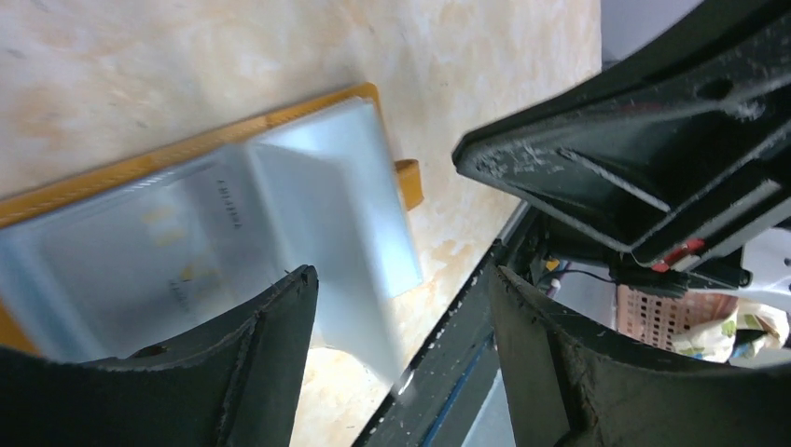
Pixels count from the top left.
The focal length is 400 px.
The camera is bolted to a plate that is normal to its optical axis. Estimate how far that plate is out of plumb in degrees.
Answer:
38
